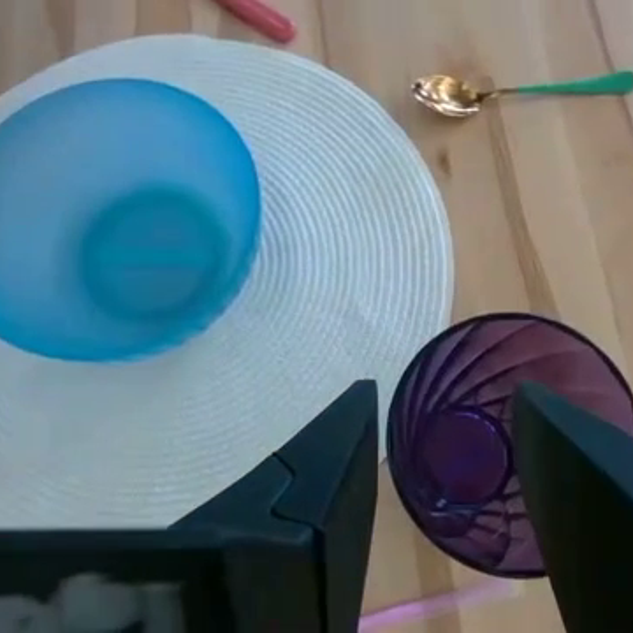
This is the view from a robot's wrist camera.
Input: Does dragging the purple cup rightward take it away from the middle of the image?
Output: yes
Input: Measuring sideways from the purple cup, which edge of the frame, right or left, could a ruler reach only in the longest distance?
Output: left
